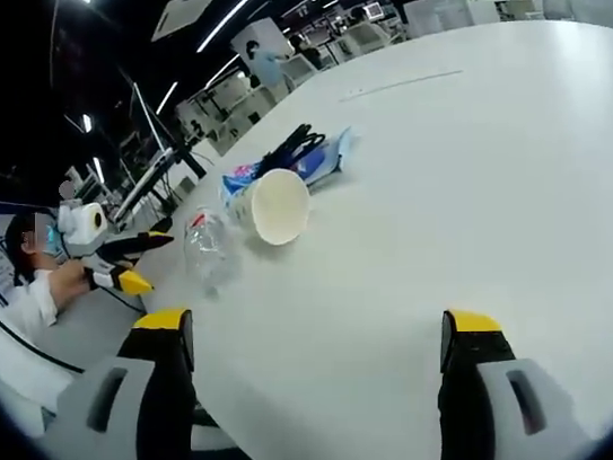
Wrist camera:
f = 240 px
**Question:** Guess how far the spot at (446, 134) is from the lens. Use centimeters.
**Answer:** 21.2 cm

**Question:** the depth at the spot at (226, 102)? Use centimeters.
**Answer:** 448.4 cm

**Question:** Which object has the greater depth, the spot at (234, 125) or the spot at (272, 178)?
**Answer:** the spot at (234, 125)

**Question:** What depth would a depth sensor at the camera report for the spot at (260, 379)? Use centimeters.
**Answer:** 15.2 cm

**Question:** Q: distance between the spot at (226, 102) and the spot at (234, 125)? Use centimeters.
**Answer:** 62.6 cm

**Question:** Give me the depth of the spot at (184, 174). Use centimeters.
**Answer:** 191.6 cm

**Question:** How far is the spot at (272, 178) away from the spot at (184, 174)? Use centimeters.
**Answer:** 205.2 cm

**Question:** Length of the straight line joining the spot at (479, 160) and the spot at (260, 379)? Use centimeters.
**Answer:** 25.6 cm

